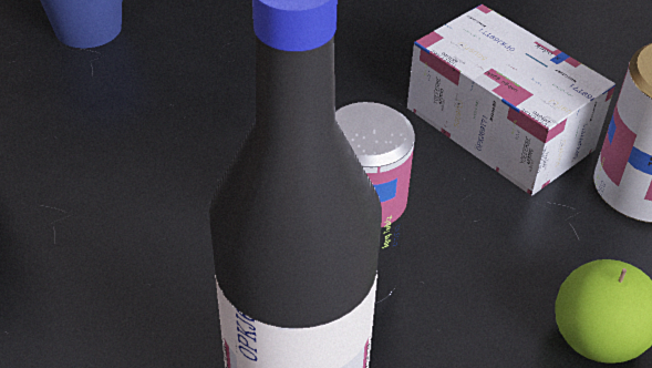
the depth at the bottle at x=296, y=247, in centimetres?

38.0 centimeters

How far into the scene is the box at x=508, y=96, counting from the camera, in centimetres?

65.6 centimeters

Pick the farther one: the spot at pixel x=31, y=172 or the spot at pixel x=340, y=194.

the spot at pixel x=31, y=172

